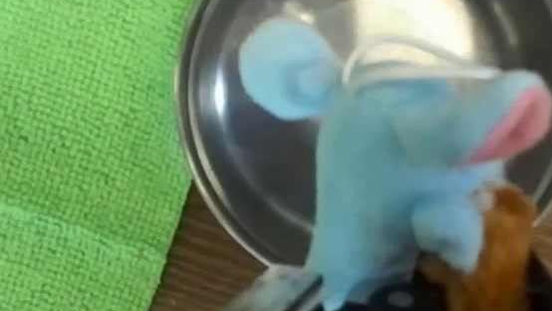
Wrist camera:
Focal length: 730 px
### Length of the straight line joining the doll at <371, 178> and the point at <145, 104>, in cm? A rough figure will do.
10 centimeters

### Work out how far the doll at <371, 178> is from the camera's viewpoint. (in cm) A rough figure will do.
15 centimeters

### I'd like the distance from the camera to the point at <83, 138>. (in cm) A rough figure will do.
23 centimeters

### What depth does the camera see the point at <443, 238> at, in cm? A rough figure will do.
14 centimeters

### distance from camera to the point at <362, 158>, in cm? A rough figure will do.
15 centimeters

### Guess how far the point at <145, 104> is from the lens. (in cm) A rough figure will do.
22 centimeters

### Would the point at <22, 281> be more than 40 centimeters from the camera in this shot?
no

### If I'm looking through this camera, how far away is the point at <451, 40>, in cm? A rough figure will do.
21 centimeters

